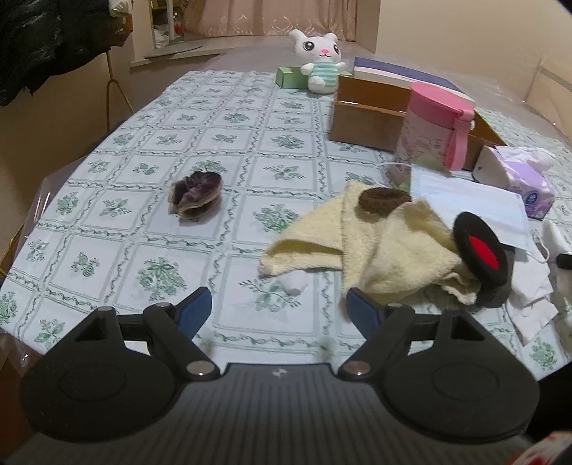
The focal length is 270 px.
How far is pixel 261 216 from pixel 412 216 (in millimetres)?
154

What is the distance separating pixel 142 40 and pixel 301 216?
5.900 feet

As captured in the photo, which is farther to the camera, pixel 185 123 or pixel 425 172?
pixel 185 123

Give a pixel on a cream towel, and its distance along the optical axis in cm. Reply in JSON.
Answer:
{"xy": [386, 250], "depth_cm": 19.4}

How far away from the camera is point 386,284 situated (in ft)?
0.632

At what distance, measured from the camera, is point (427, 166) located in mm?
293

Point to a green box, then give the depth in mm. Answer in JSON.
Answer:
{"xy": [288, 77], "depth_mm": 592}

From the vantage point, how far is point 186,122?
45.1cm

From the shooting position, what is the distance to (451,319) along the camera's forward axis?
74 mm

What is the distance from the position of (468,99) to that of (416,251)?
63.8 cm

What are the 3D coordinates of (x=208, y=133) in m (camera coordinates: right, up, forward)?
(-0.119, 0.156, 0.417)

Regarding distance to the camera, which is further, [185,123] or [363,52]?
[363,52]

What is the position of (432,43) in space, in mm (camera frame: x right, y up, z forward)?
(873, 1048, 1062)

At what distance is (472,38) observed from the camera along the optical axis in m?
0.961

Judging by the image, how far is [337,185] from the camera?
328 mm

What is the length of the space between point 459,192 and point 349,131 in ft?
0.648

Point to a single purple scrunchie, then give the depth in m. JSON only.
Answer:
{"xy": [195, 195], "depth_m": 0.258}

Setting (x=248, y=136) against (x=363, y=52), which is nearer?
(x=248, y=136)

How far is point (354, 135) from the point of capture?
39.2 centimetres

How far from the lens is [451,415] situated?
0.036 meters
